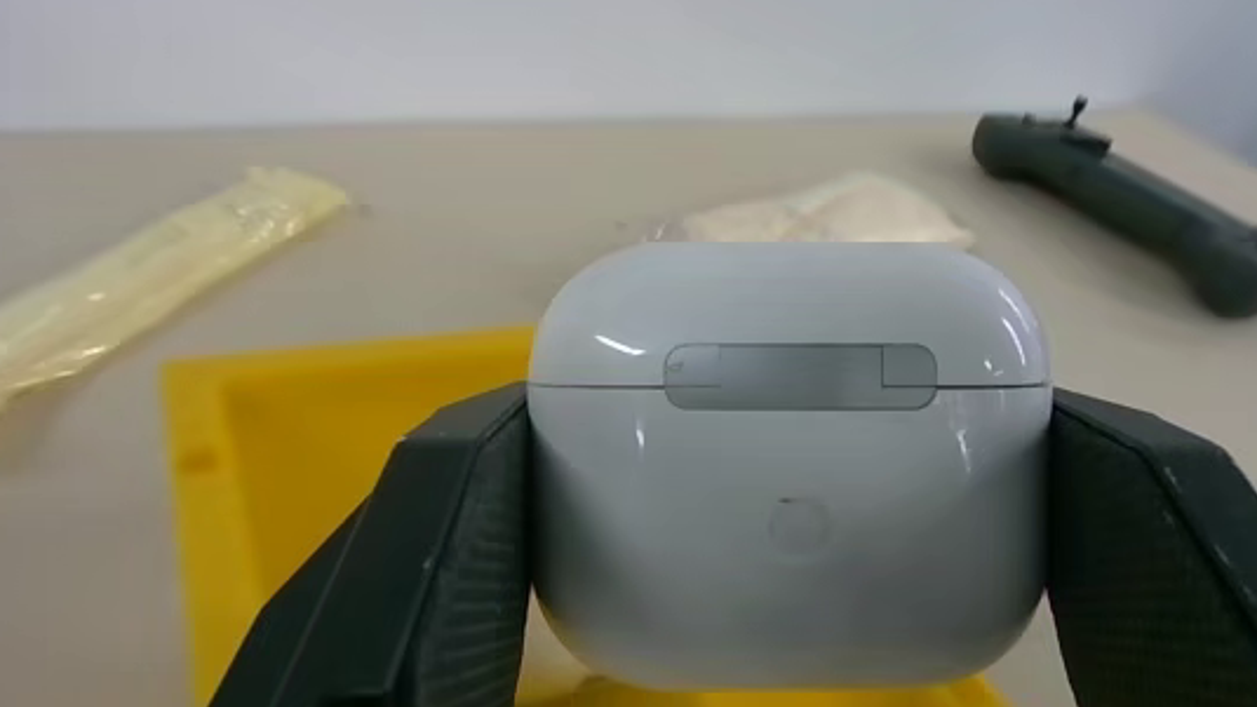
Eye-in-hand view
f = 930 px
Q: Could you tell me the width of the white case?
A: 4.9 cm
